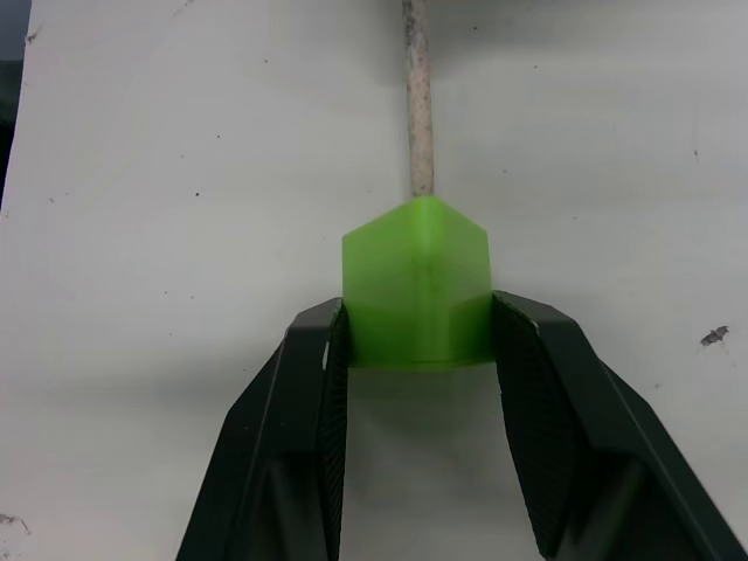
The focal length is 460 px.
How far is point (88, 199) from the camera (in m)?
0.108
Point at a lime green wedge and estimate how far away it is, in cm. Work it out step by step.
Location: (416, 265)
Edges: (415, 199), (418, 369)
Span in the image = √((418 − 415)² + (369 − 199)²) = 170 px
True span ≈ 2.9 cm
Distance from the camera = focal length × true span / span in the image = 460 × 2.9 / 170 = 7.8 cm
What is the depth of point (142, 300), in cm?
10.3
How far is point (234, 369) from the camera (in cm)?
10.0
